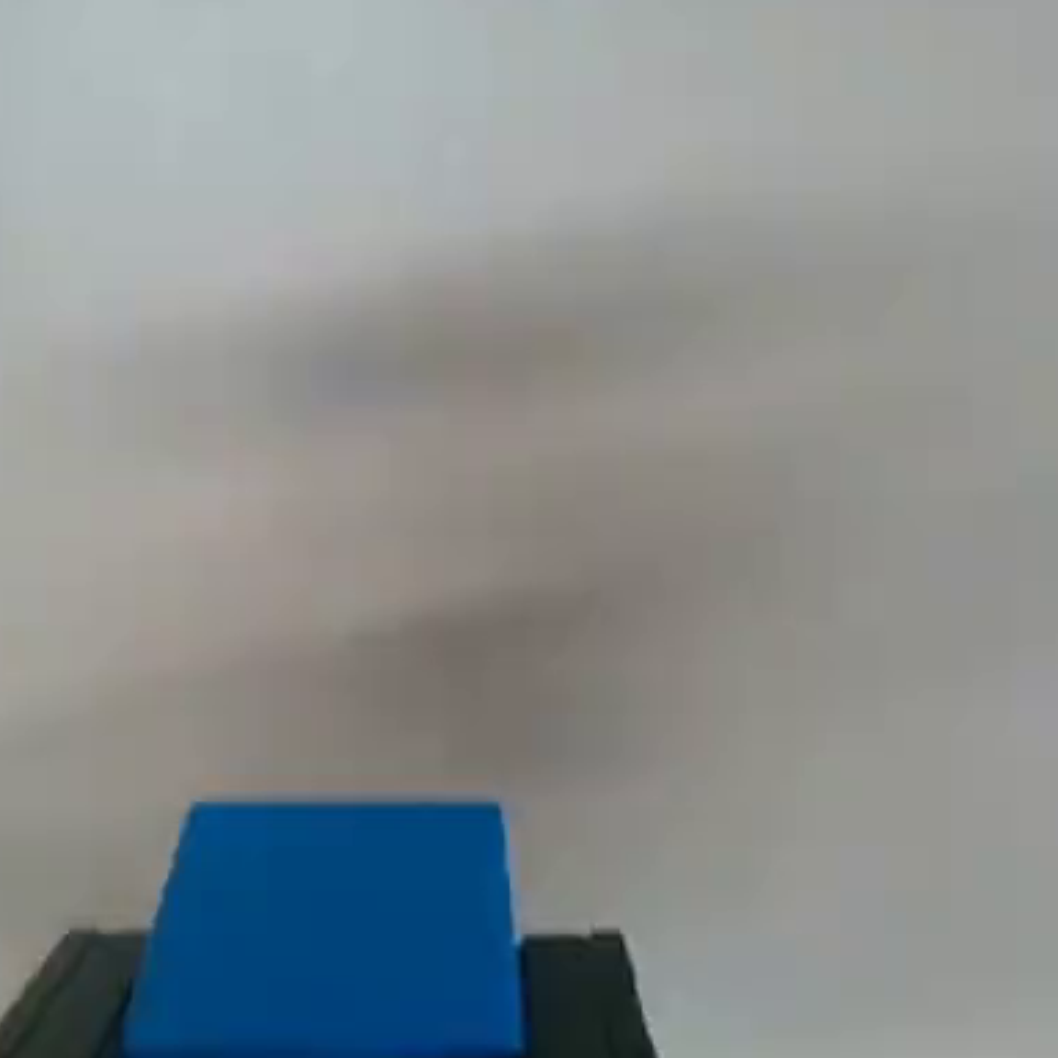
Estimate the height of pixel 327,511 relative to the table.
0.0 inches
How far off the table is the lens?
10.4 inches
